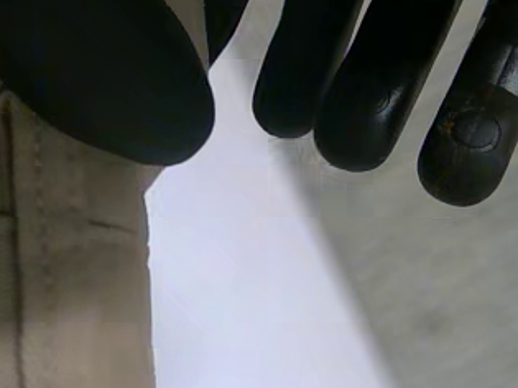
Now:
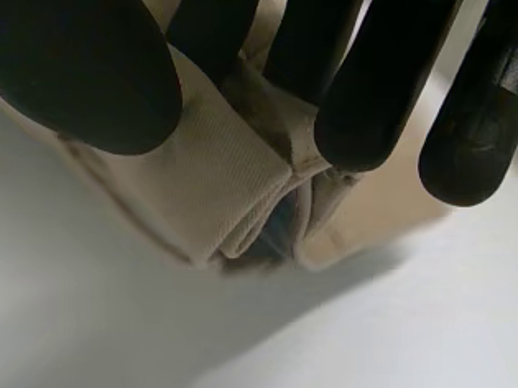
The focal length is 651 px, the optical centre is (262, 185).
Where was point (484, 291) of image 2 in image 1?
out of view
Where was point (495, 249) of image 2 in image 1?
out of view
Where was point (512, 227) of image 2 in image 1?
out of view
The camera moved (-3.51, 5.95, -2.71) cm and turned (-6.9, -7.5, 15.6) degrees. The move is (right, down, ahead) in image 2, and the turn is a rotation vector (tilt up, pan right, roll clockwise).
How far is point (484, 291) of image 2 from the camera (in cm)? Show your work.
In image 1: out of view, so can't triangulate
Depth ≈ 47.6 cm
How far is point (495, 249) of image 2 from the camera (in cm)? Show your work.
In image 1: out of view, so can't triangulate
Depth ≈ 53.7 cm
